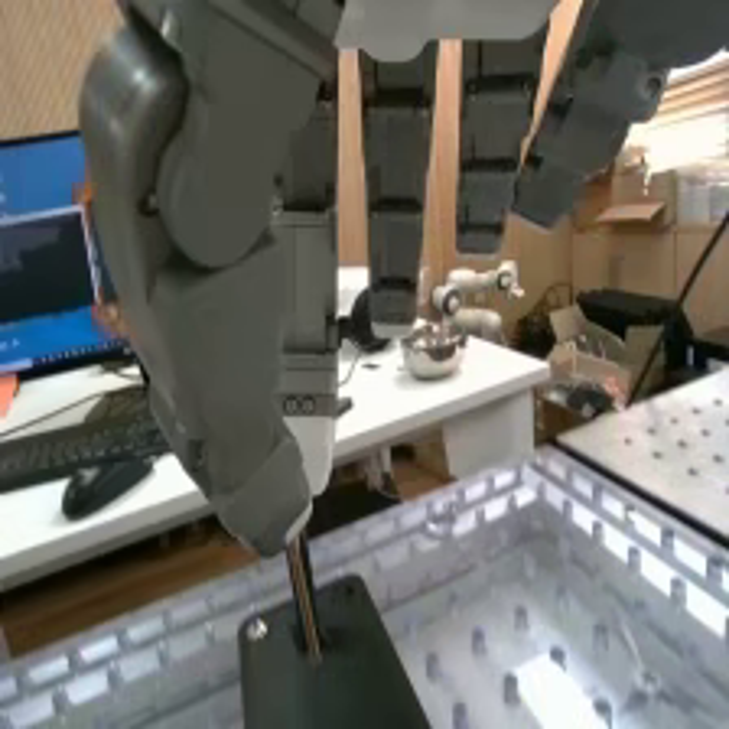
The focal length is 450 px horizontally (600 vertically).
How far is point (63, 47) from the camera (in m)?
2.179
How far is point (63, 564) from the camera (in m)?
0.522
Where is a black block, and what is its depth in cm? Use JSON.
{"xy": [359, 675], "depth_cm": 19.5}
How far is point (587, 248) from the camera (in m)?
3.015
